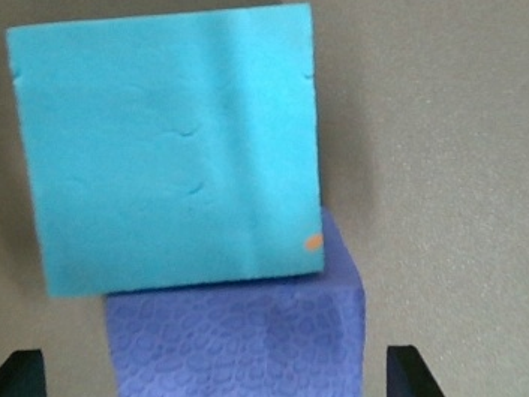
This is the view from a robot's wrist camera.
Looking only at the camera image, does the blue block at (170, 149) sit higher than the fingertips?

Yes.

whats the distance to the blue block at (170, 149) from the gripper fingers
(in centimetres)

About 7.3cm straight-line.

